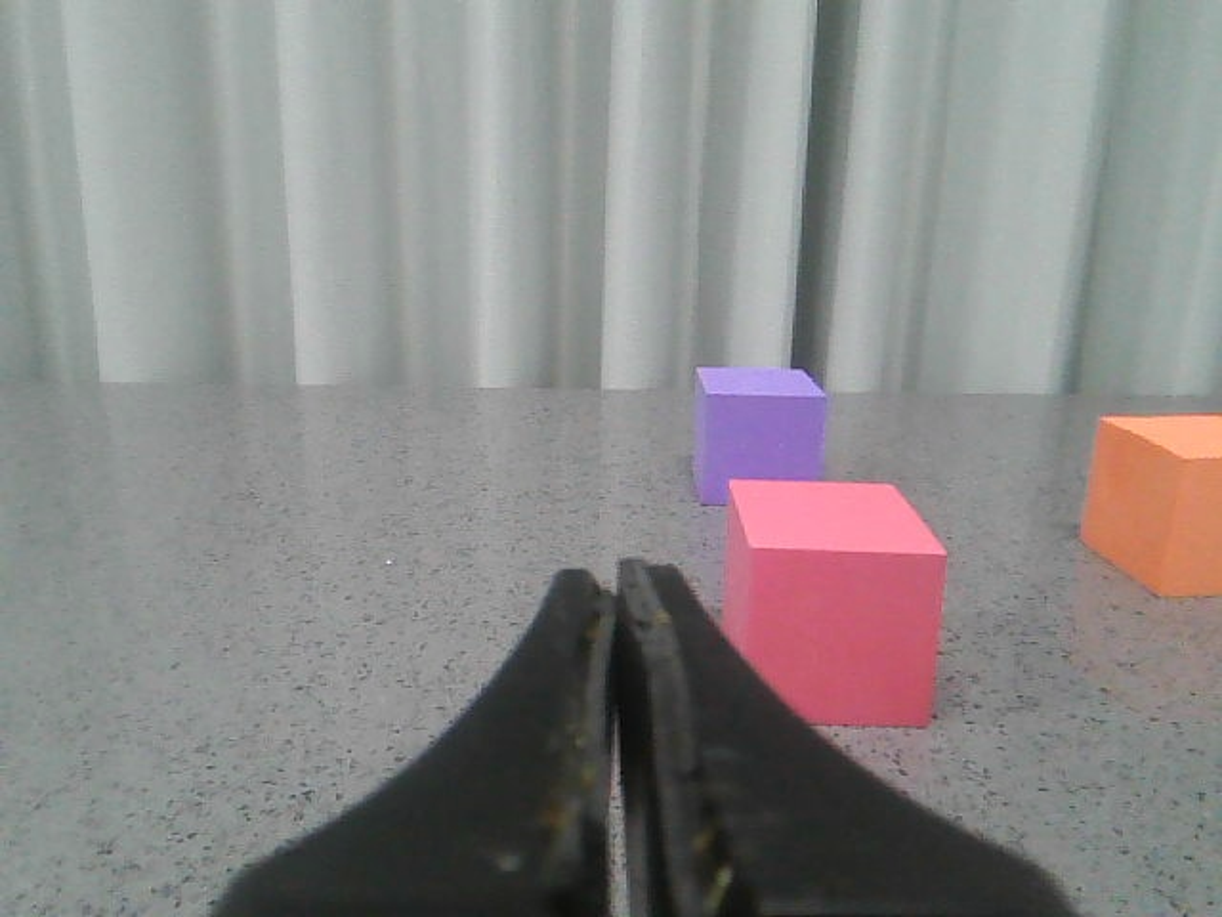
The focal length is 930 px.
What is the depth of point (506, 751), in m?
0.075
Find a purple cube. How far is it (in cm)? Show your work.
Pixel: (760, 415)
Opposite edges: (695, 435), (823, 435)
Size in the image = 823 - 695 = 128 px
Physical size ≈ 6.4 cm
Depth = focal length × physical size / size in the image = 930 × 6.4 / 128 = 46.5 cm
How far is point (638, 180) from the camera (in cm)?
67.0
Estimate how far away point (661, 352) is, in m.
0.718
